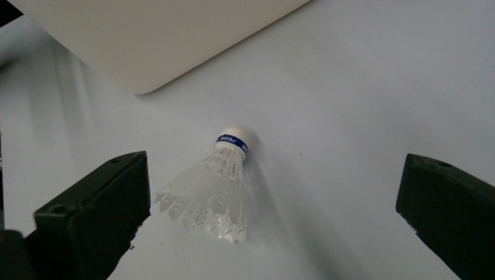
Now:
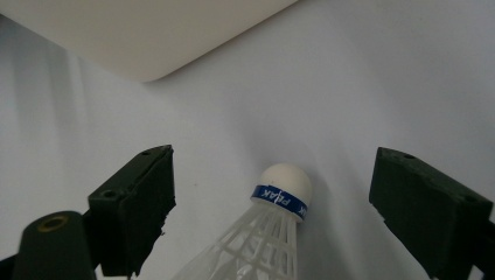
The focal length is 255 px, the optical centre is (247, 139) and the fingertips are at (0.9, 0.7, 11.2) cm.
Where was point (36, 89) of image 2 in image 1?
[49, 106]
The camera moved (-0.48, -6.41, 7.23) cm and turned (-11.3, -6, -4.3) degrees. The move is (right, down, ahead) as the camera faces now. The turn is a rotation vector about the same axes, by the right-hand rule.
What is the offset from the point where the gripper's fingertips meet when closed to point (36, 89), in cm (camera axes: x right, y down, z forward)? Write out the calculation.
Match in image 1: (49, 106)
Lens distortion: small
With the camera's turn undone = (49, 106) rotated by (11.3, 6, 4.3) degrees = (85, 43)
Disparity in x = 85 − 36 = 49 px
Pixels from centre = 85 − 247 = -162 px
Depth = (focal length × move right − pixels from centre × move ahead) ÷ disparity = (255 × (-0.48) − (-162) × 7.23) ÷ 49 = (-122.4 − (-1171.26)) ÷ 49 = 1048.86 ÷ 49 = 21.4 cm
Right of the camera ≈ -17.9 cm
Down from the camera ≈ -4.3 cm
From the fingertips = (right, down, depth) − fingertips = (-17.9, -4.3, 21.4) − (0.9, 0.7, 11.2) = (-18.8, -5.0, 10.2) cm
Between the fingers? no
